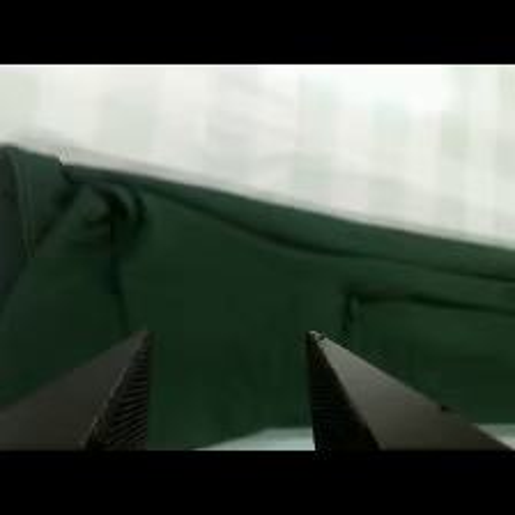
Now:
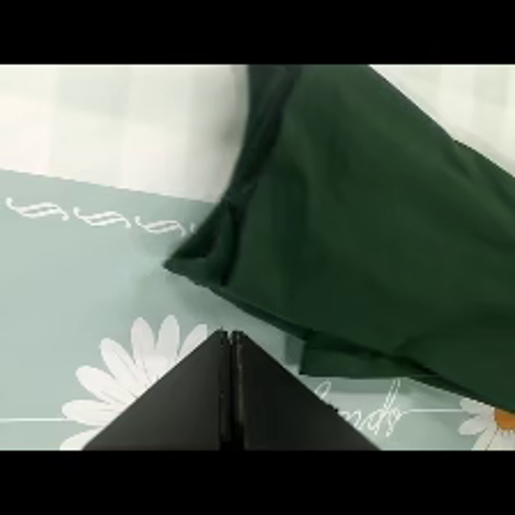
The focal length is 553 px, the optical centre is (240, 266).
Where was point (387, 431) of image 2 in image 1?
out of view
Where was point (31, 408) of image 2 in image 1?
out of view
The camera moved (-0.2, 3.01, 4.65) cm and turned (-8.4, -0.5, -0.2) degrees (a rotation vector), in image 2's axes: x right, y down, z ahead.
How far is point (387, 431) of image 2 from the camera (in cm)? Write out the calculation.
Same point in image 1: out of view, so can't triangulate
Estimated depth ≈ 40.8 cm
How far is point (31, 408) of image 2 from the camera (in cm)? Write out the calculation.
Same point in image 1: out of view, so can't triangulate
Estimated depth ≈ 29.5 cm
